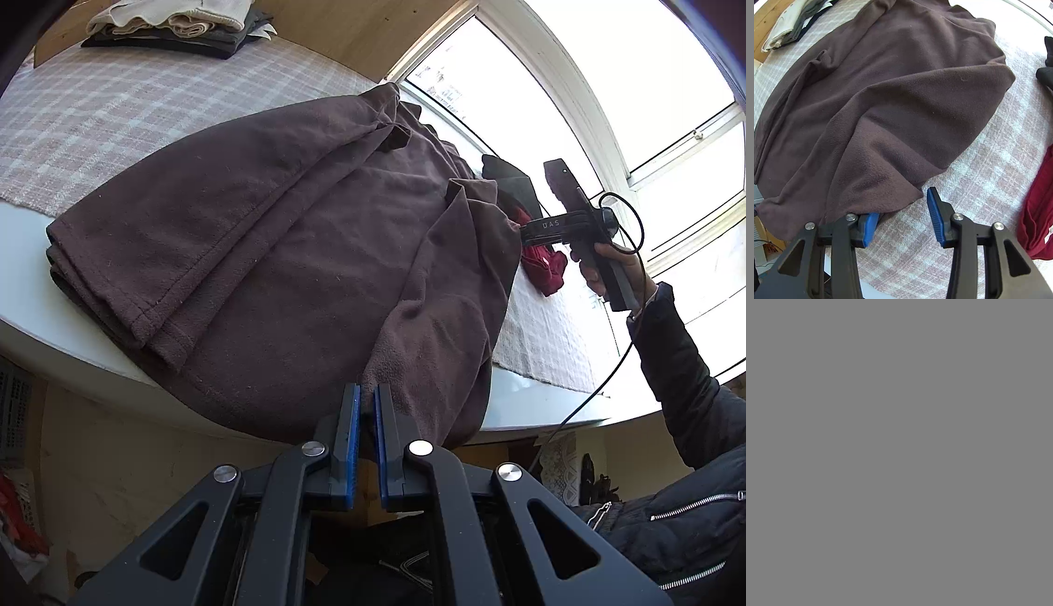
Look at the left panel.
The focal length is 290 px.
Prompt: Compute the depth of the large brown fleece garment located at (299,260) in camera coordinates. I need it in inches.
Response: Depth: 7.2 inches.

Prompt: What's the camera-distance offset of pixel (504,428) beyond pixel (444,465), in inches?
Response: Pixel (504,428) is farther by 7.5 inches.

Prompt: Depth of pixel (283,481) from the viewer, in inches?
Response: I'd estimate 2.4 inches.

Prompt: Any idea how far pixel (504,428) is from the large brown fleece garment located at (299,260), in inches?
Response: The distance is about 9.9 inches.

